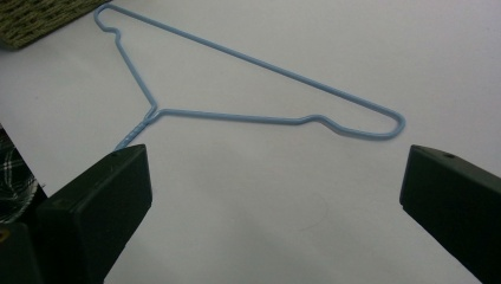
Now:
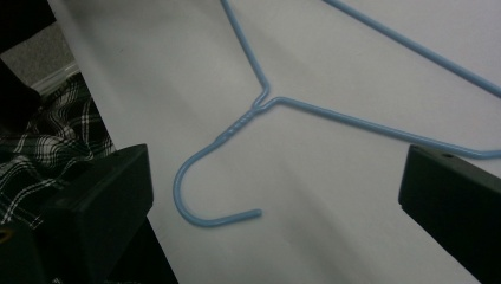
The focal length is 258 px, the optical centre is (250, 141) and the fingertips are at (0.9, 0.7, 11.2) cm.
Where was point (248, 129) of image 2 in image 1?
[142, 136]
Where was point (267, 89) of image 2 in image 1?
[155, 105]
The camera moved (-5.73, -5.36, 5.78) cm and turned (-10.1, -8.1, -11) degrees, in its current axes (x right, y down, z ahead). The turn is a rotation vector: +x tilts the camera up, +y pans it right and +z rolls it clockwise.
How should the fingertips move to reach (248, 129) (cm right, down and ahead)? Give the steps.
Match in image 1: (142, 136)
Lens distortion: small
Without the rotation = (142, 136) rotated by (10.1, 8.1, 11) degrees = (188, 75)
Parallax in x = 188 - 248 = -60 px
Pixels from centre = 188 - 250 = -62 px
Depth = (focal length * move right - pixels from centre * move ahead) / parallax = (258 * (-5.73) - (-62) * 5.78) / (-60) = (-1478.34 - (-358.36)) / (-60) = -1119.98 / (-60) = 18.7 cm
Right of the camera = (x - centre x) * depth / focal length = (248 - 250) * 18.7 / 258 = -0.1 cm
Down from the camera = (y - centre y) * depth / focal length = (129 - 141) * 18.7 / 258 = -0.9 cm
From the fingertips = (right, down, depth) - fingertips = (-0.1, -0.9, 18.7) - (0.9, 0.7, 11.2) = (-1.0, -1.6, 7.5) cm
Would closing now pinch that exact spot? no
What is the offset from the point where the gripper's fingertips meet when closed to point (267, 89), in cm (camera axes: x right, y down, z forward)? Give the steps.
Match in image 1: (155, 105)
Lens distortion: small
Without the rotation = (155, 105) rotated by (10.1, 8.1, 11) degrees = (204, 45)
Parallax in x = 204 - 267 = -63 px
Pixels from centre = 204 - 250 = -46 px
Depth = (focal length * move right - pixels from centre * move ahead) / parallax = (258 * (-5.73) - (-46) * 5.78) / (-63) = (-1478.34 - (-265.88)) / (-63) = -1212.46 / (-63) = 19.2 cm
Right of the camera = (x - centre x) * depth / focal length = (267 - 250) * 19.2 / 258 = 1.3 cm
Down from the camera = (y - centre y) * depth / focal length = (89 - 141) * 19.2 / 258 = -3.9 cm
From the fingertips = (right, down, depth) - fingertips = (1.3, -3.9, 19.2) - (0.9, 0.7, 11.2) = (0.4, -4.6, 8.0) cm
Would closing now pinch that exact spot? no
